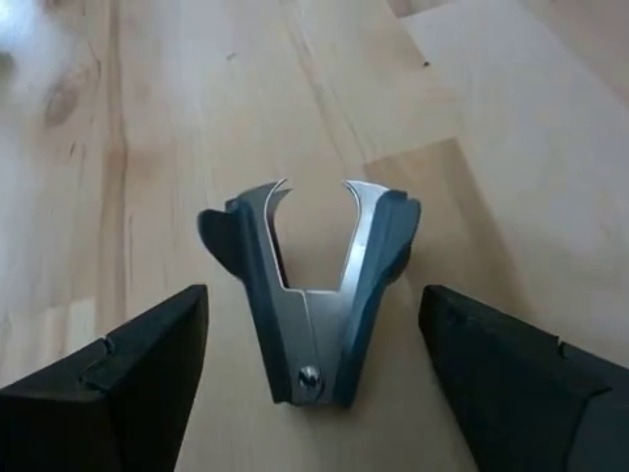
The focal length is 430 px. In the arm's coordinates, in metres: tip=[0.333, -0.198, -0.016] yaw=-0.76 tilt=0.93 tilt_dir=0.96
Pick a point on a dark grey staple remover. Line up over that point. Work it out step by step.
Dark grey staple remover: at (309, 295)
Spot straight below the gripper: (320, 313)
Error right in the image: about 0.001 m
Error up in the image: about -0.006 m (measured in the arm's xy plane; from this camera angle, the point appears above the landing spot)
Image right, in the arm's axes = (cos(yaw), sin(yaw)) = (cos(-0.76), sin(-0.76)) = (0.725, -0.689)
Image up, in the arm's axes = (-sin(yaw), cos(yaw)) = (0.689, 0.725)
Move = error right * image right + error up * image up = 0.001 * (0.725, -0.689) + (-0.006) * (0.689, 0.725) = (-0.003, -0.005) m
New position = tip + move = (0.333, -0.198) + (-0.003, -0.005) = (0.330, -0.203) m
Distance to move = sqrt((-0.003)^2 + (-0.005)^2) = 0.006 m
Already lined up (within 0.02 m)? 0.006 < 0.02, so yes
